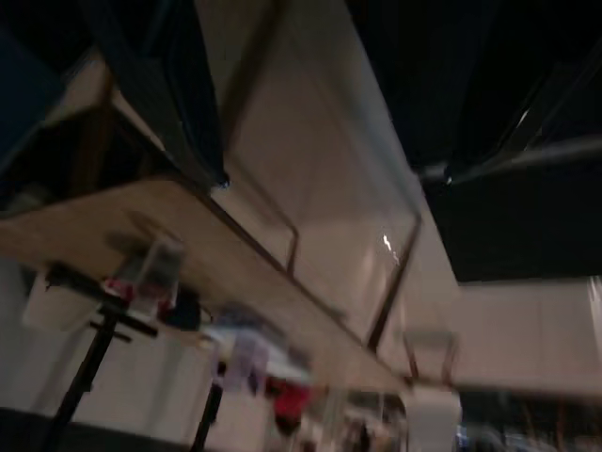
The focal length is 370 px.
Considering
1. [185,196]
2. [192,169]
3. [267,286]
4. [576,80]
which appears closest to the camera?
[576,80]

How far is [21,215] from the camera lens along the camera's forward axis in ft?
2.18

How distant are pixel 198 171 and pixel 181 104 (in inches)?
1.04

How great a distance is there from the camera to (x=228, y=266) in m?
0.64

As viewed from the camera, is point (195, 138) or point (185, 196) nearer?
point (195, 138)

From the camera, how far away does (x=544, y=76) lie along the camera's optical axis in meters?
0.07

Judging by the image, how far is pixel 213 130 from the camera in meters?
0.09

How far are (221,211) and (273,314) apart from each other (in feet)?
1.15

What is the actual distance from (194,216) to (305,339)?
0.50 meters

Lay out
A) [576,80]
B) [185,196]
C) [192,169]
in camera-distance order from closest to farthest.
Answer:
[576,80] → [192,169] → [185,196]

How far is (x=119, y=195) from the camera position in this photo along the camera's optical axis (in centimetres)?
51.1

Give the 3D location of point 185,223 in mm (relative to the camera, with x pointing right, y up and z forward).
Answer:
(-164, 12, 532)

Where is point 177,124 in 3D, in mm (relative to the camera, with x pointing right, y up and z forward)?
(-26, 22, 78)

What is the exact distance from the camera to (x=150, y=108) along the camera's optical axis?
0.08m

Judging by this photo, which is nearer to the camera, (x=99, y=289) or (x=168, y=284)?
(x=168, y=284)

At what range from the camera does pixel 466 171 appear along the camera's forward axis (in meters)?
0.10

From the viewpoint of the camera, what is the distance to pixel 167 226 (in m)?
0.55

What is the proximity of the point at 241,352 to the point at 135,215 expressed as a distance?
43.3 centimetres

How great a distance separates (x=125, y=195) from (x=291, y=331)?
0.51m

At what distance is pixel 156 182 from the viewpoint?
0.47 metres

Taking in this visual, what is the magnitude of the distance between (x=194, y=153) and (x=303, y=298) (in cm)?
62.0

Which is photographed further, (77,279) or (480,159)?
(77,279)

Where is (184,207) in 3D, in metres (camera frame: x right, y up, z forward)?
(-0.153, 0.032, 0.493)
